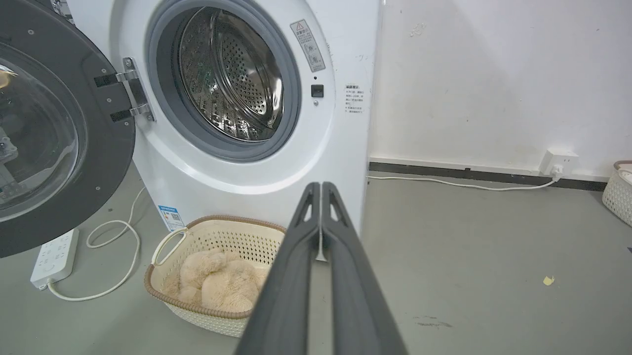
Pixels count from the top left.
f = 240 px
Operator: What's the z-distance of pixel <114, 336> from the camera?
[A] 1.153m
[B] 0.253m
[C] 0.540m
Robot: [C]
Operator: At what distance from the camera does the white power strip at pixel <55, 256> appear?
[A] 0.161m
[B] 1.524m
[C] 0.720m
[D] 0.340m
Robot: [C]
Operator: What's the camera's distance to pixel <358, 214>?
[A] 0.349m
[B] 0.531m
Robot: [B]
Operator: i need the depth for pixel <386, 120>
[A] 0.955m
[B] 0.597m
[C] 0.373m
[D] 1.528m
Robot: [A]
